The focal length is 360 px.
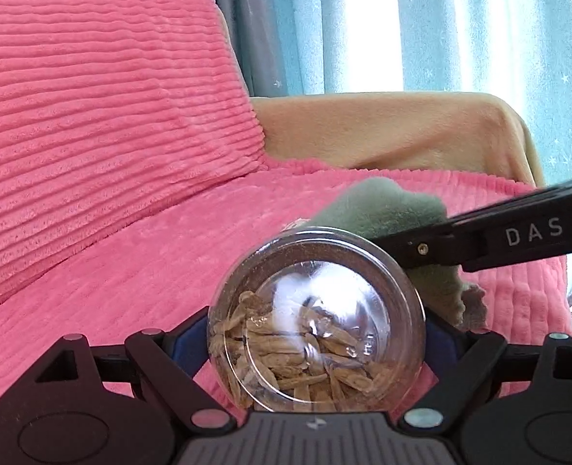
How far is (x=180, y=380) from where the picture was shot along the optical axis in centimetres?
7.7

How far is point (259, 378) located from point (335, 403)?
0.03 metres

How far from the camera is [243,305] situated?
0.379 ft

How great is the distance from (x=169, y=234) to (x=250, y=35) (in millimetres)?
577

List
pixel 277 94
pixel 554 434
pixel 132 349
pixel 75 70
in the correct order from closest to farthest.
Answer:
pixel 554 434 → pixel 132 349 → pixel 75 70 → pixel 277 94

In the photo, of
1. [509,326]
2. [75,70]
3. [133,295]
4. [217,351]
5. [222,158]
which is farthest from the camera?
[222,158]

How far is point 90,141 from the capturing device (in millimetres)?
430

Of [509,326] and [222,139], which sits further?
[222,139]

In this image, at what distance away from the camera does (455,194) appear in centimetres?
49.7

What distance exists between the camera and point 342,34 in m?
0.74

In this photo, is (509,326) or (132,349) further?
(509,326)

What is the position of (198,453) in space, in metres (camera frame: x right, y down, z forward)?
(-0.016, 0.037, 0.054)

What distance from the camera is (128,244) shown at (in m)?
0.45

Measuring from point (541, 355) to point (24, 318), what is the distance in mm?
405

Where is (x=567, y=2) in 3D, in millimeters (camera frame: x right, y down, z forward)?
(565, -485, 482)

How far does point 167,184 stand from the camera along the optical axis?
0.55 metres

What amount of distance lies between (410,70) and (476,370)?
2.669ft

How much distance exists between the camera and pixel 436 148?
62.6 centimetres

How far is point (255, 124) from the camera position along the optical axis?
0.75 m

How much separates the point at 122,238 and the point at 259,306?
408 mm

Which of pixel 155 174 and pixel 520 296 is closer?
pixel 520 296

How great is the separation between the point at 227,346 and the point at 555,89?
81.5 centimetres

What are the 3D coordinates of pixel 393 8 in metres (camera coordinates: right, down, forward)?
(0.227, -0.502, 0.690)
